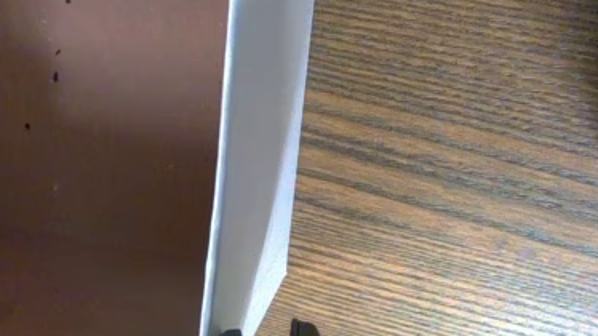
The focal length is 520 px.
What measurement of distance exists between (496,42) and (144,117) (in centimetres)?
11.5

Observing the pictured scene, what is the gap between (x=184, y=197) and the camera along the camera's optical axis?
0.178m

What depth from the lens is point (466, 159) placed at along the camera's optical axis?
0.540 feet

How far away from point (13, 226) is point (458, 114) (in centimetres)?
16.6

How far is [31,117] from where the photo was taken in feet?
0.600

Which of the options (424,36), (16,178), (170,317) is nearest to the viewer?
(170,317)

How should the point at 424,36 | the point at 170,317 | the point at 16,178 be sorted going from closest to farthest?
the point at 170,317 → the point at 424,36 → the point at 16,178

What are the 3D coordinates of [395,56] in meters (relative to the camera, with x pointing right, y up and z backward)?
(0.029, 0.034, -0.163)

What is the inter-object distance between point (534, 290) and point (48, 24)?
0.185 m

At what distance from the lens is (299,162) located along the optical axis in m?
0.172

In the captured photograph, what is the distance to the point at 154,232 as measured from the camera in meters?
0.182

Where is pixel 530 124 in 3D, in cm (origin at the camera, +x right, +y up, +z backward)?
(6.8, 1.3, -16.1)

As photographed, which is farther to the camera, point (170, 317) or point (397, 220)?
point (397, 220)

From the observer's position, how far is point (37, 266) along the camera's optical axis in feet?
0.536

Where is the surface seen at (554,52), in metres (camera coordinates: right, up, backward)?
(0.073, 0.033, -0.157)

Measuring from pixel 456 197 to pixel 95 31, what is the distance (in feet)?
0.435

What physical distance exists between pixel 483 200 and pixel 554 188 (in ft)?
0.066

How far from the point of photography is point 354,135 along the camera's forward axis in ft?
0.552

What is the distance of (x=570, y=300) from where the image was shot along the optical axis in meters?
0.167

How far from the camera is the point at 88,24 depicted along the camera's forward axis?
174 mm

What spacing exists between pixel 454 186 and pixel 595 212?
0.040 meters

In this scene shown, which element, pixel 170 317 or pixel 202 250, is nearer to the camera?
pixel 170 317
